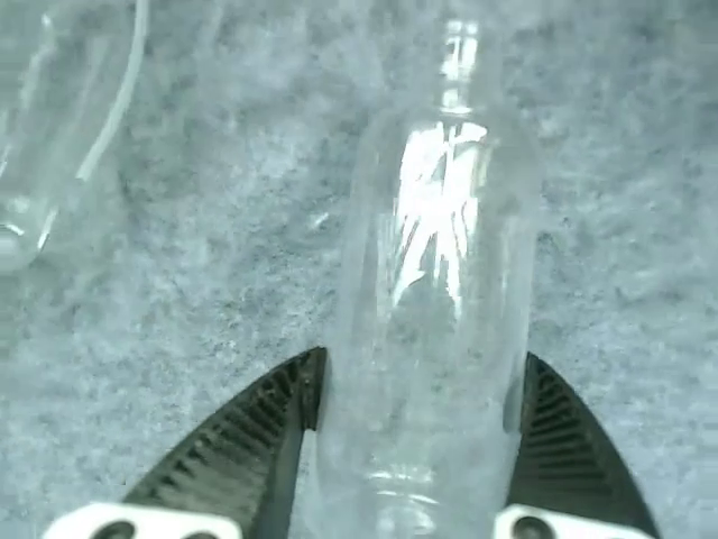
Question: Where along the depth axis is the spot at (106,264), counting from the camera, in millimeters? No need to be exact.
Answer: The spot at (106,264) has a depth from the camera of 176 millimetres.

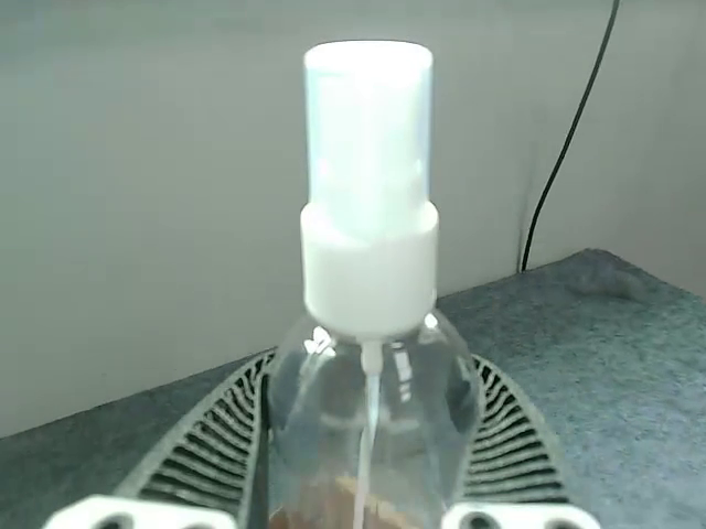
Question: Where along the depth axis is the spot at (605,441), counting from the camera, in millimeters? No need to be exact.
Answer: The spot at (605,441) has a depth from the camera of 250 millimetres.

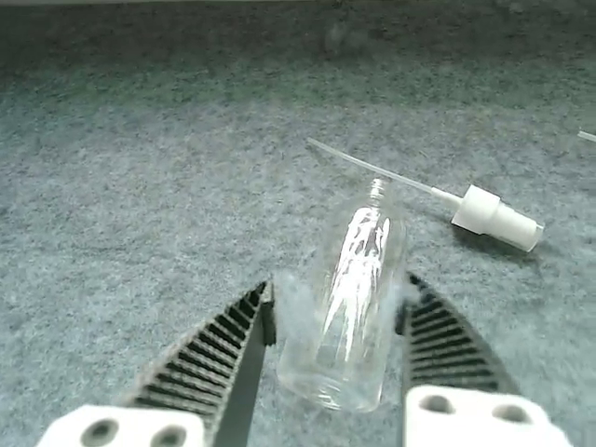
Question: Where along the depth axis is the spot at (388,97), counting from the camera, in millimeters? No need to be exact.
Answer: The spot at (388,97) has a depth from the camera of 307 millimetres.

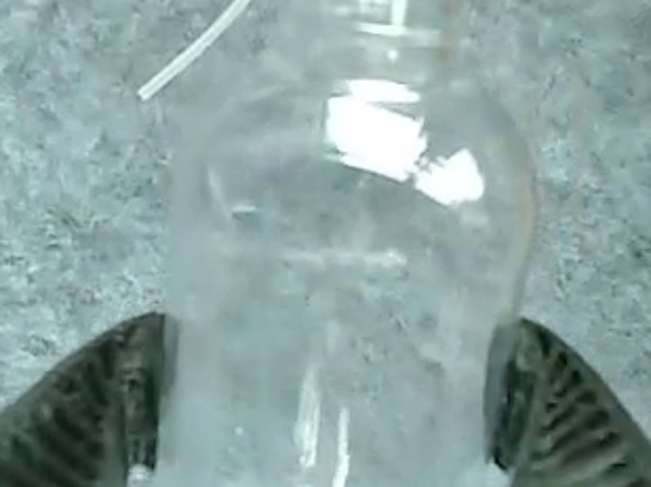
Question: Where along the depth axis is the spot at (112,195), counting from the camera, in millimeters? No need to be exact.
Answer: The spot at (112,195) has a depth from the camera of 238 millimetres.

